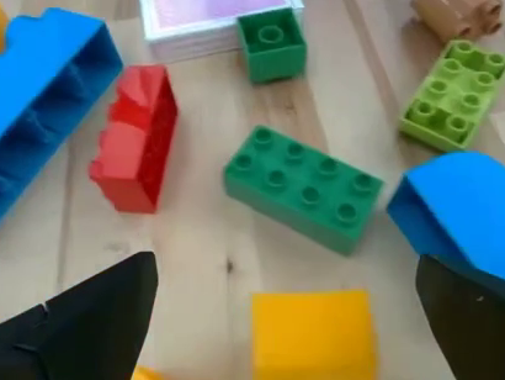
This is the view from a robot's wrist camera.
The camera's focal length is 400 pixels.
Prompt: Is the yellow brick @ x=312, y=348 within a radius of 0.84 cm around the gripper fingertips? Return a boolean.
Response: False

